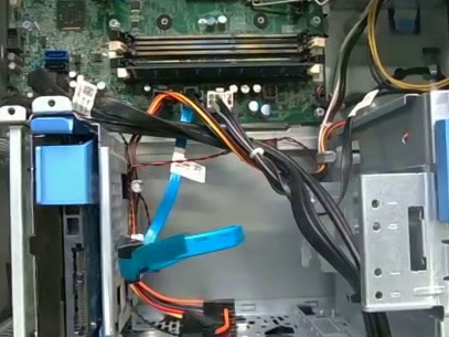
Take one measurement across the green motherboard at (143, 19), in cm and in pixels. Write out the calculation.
True size ≈ 24.5 cm
Edge pixels: (9, 19), (325, 19)
Apparent size = 325 - 9 = 316 px
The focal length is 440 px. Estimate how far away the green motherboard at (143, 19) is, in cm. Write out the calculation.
Depth = focal length * true size / apparent size = 440 * 24.5 / 316 = 34.1 cm
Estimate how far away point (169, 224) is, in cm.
35.2
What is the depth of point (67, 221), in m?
0.20
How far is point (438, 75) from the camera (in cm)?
35.0
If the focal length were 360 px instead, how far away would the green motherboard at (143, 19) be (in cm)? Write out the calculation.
Depth = focal length * true size / apparent size = 360 * 24.5 / 316 = 27.9 cm
